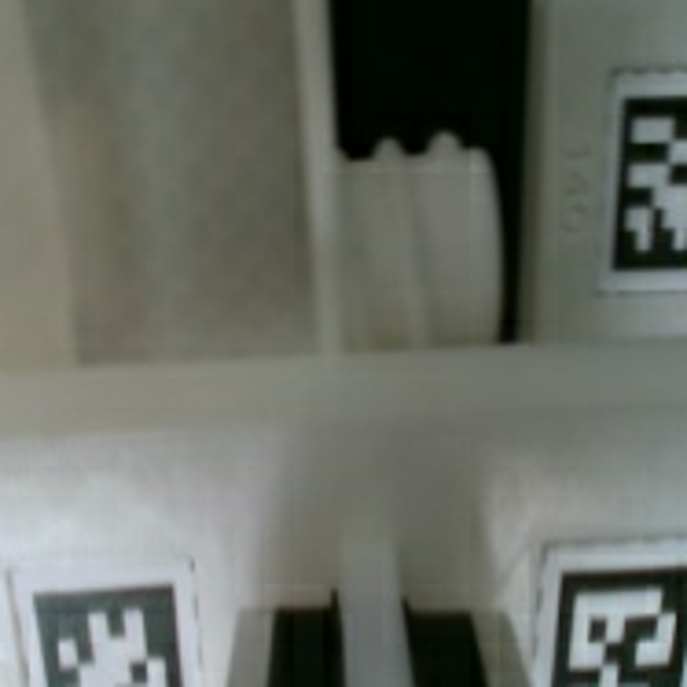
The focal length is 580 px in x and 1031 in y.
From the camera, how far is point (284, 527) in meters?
0.07

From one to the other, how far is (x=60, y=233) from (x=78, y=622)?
69 mm

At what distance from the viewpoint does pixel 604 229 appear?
11.8 centimetres

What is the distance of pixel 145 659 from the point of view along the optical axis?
0.07 m

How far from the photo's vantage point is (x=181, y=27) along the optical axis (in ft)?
0.39

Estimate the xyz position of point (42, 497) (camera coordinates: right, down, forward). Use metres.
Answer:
(-0.035, 0.010, 0.068)

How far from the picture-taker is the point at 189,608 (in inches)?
2.84

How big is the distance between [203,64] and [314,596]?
0.241 ft

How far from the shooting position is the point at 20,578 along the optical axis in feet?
0.23

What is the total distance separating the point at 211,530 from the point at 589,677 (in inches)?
1.99

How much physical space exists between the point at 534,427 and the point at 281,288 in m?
0.07

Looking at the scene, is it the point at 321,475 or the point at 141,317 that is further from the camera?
the point at 141,317

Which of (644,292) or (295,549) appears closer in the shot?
(295,549)

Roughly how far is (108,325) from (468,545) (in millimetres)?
93

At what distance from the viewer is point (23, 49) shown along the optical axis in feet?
0.37

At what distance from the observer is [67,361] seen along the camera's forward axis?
12.8 centimetres

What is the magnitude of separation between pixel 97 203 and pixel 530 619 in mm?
99

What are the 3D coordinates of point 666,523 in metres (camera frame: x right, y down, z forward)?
(0.040, 0.013, 0.073)

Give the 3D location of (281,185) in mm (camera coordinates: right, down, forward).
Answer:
(-14, -19, 127)

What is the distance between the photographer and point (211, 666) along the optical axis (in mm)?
74

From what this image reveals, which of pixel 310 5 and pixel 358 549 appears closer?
pixel 358 549
